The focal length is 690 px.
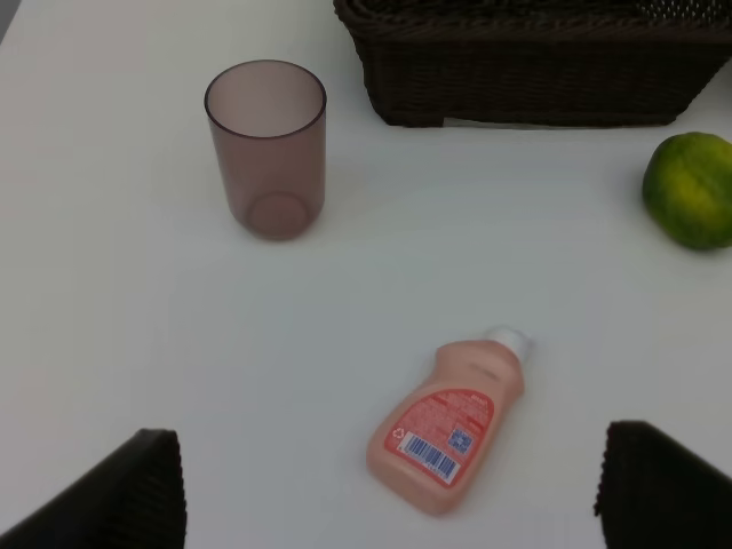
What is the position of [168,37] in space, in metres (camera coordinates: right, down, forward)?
(-0.167, -0.199, 0.576)

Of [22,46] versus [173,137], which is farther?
[22,46]

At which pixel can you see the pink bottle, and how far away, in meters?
[448, 422], 0.362 meters

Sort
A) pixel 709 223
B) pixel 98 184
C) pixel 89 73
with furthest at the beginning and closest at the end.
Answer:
pixel 89 73 > pixel 98 184 > pixel 709 223

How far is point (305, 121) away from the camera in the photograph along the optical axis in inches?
17.16

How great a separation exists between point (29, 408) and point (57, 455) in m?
0.035

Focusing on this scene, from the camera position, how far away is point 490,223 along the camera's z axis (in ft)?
1.583

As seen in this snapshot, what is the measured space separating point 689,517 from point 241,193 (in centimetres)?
36.5

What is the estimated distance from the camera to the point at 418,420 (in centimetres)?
36.2

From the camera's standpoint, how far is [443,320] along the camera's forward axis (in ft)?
1.428

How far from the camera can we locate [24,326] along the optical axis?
1.368ft

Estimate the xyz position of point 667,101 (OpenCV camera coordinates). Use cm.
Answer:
(21.6, -13.0, 51.1)

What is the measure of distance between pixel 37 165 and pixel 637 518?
0.485 meters

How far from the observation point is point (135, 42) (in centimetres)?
56.9

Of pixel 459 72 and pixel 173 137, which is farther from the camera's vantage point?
pixel 173 137

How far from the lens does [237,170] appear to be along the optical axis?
40.8 cm

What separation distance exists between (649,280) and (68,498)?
1.409 feet

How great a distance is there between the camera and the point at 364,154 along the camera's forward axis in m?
0.514
